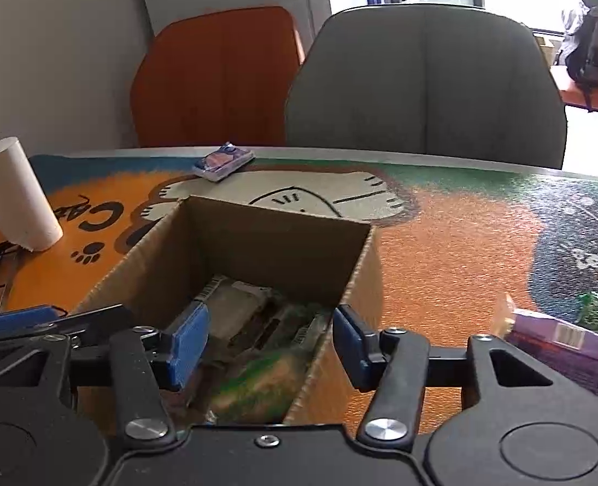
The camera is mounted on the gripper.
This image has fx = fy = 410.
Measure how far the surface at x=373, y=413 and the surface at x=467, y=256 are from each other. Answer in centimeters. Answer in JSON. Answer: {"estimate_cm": 33.3}
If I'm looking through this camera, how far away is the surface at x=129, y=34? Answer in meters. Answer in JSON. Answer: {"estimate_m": 0.953}
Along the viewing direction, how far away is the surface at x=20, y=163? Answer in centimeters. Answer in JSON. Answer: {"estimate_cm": 39.5}
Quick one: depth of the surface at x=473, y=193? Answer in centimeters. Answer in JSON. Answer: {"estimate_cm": 43.6}
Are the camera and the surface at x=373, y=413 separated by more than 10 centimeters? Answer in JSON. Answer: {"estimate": false}
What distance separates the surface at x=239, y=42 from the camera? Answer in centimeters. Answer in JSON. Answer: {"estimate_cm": 84.7}
